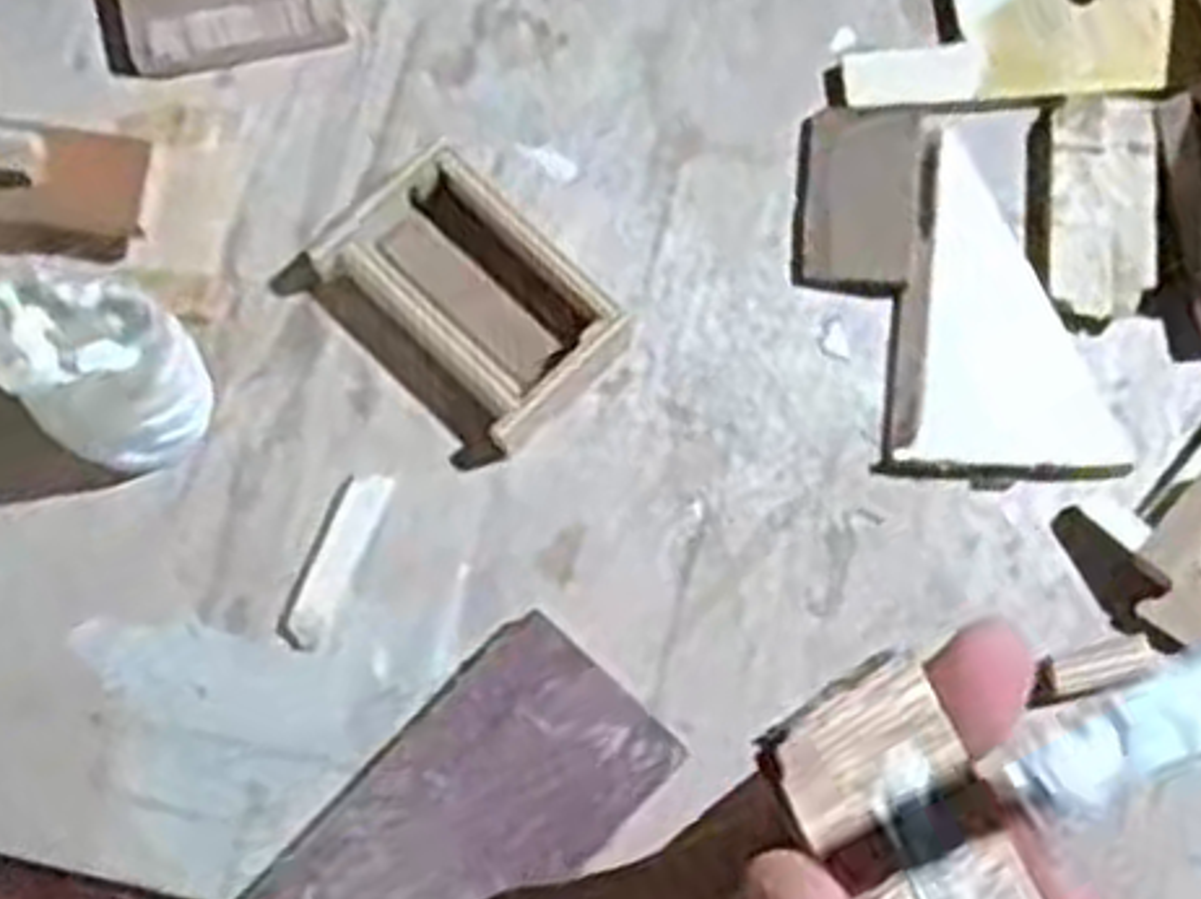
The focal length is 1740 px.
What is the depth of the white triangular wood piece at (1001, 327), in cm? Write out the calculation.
Endpoints: (947, 127), (947, 478)
True size ≈ 15.6 cm
Size in the image = 478 - 127 = 351 px
Depth = focal length * true size / size in the image = 1740 * 15.6 / 351 = 77.3 cm
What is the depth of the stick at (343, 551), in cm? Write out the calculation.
Endpoints: (376, 474), (294, 648)
True size ≈ 8.1 cm
Size in the image = sqrt((376 - 294)^2 + (648 - 474)^2) = 192 px
Depth = focal length * true size / size in the image = 1740 * 8.1 / 192 = 73.4 cm
